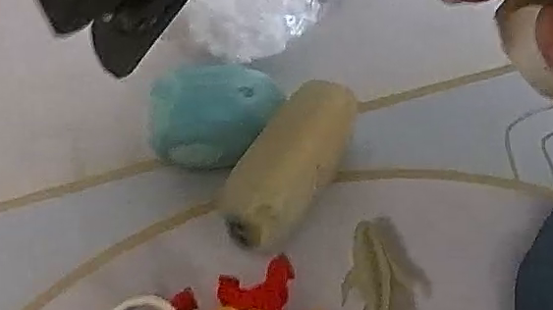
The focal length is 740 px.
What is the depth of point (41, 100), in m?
0.231
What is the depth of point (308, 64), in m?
0.236
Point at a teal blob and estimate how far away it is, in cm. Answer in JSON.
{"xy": [205, 114], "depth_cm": 19.5}
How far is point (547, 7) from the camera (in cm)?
12.9
